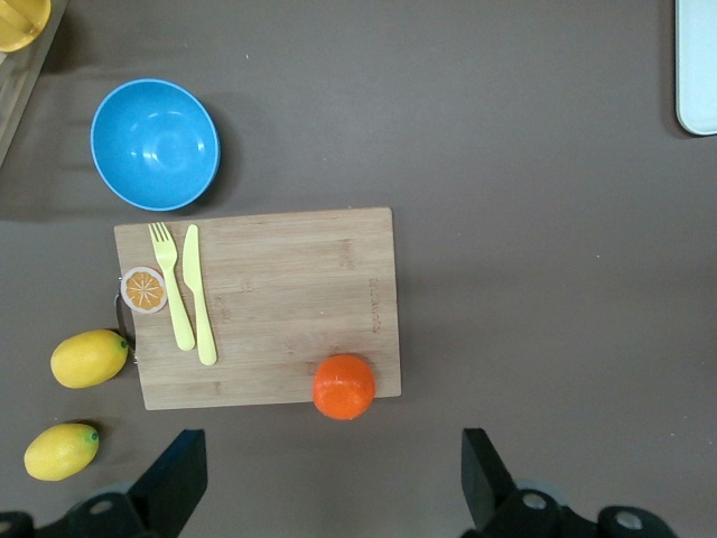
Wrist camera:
### distance camera pixel <546, 290>
A) 0.541 meters
B) 0.934 meters
A

### Depth check: which is nearer the camera, pixel <104, 121> or pixel <495, 318>?
A) pixel <104, 121>
B) pixel <495, 318>
A

### distance camera pixel <677, 221>
A) 1.020 meters
B) 1.979 meters
C) 0.526 meters
C

### depth of pixel <635, 436>
A) 0.577 meters
B) 1.171 meters
C) 0.284 meters
D) 0.140 meters
A

### I'd like the distance from the camera to pixel <409, 464>.
A) 0.187 meters
B) 0.330 meters
C) 0.584 meters
D) 0.106 meters
C

### Can you tell how far pixel <319, 130> is from the camera?
A) 0.505 meters
B) 0.120 meters
C) 0.246 meters
D) 0.058 meters
A

